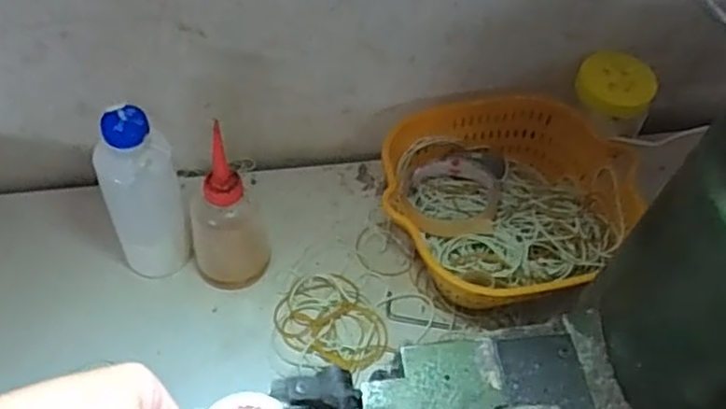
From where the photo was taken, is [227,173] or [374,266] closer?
[227,173]

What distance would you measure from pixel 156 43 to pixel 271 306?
0.24 m

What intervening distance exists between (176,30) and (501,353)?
13.94 inches

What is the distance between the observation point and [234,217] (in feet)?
1.80

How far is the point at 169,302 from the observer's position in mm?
593

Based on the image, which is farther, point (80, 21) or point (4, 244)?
point (4, 244)

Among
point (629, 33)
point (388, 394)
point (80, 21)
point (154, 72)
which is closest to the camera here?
point (388, 394)

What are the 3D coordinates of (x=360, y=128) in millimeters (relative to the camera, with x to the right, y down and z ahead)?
(-2, -74, 678)

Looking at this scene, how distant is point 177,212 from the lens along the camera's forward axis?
556mm

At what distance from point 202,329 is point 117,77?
0.22 metres

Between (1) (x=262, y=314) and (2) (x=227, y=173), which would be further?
(1) (x=262, y=314)

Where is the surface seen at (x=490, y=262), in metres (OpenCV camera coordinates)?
(0.103, 0.047, 0.564)

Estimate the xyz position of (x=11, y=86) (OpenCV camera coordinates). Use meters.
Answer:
(-0.283, -0.095, 0.561)

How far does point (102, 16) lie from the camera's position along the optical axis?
1.727ft

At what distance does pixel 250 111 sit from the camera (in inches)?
24.85

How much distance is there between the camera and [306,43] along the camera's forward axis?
0.58 m

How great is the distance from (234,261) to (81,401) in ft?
0.97

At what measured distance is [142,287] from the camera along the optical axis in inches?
23.62

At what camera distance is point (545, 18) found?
0.61m

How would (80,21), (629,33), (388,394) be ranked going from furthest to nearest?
(629,33), (80,21), (388,394)

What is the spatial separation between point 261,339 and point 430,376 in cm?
23.4

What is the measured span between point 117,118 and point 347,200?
0.812 feet

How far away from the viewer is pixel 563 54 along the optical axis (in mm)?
642
